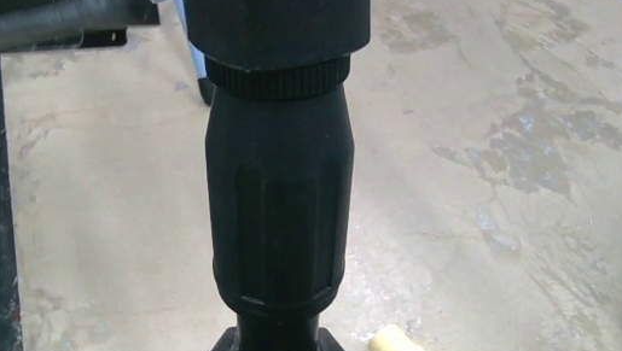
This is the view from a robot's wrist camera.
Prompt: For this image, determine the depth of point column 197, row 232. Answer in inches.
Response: 16.5 in

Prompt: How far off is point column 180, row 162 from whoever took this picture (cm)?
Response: 47.6 cm

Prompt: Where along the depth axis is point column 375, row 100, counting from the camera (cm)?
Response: 52.8 cm

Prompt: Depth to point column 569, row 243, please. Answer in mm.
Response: 405 mm

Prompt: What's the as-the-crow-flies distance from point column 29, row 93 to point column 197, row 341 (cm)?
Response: 36.2 cm

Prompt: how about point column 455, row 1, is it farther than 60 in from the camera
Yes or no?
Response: No

